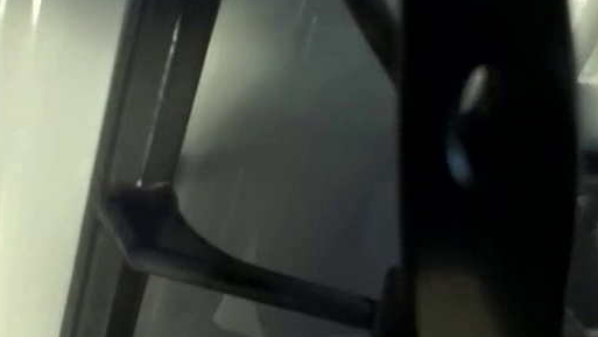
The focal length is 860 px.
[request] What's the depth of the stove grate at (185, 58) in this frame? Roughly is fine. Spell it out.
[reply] eight inches
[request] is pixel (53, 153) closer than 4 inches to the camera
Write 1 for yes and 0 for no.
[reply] 0
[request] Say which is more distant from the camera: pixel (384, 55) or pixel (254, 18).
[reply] pixel (254, 18)
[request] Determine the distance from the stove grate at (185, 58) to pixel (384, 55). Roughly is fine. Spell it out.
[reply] two inches
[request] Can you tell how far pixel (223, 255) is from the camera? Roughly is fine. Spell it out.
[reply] eight inches
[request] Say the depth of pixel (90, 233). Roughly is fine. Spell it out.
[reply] nine inches
